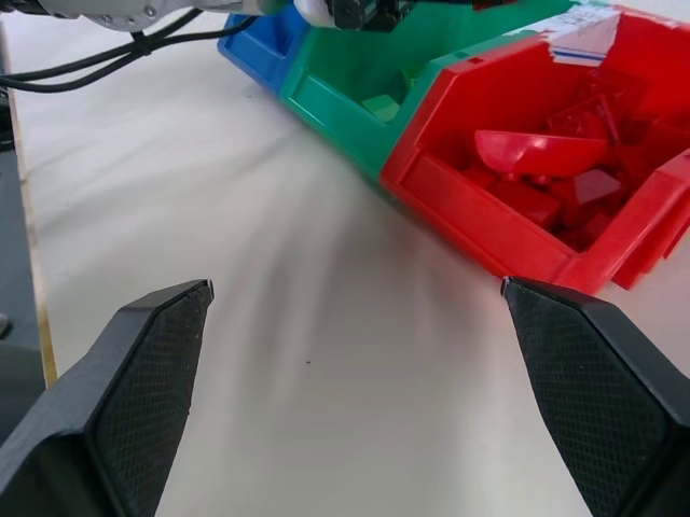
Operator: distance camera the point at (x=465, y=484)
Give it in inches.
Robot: 6.1 inches
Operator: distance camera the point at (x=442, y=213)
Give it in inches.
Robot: 8.4 inches
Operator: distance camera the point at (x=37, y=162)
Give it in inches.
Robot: 12.8 inches
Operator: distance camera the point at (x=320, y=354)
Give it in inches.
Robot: 7.8 inches
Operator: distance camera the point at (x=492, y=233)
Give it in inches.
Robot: 7.7 inches
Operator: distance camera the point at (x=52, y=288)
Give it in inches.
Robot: 9.1 inches
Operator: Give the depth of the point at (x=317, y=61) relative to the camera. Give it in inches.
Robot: 11.4 inches
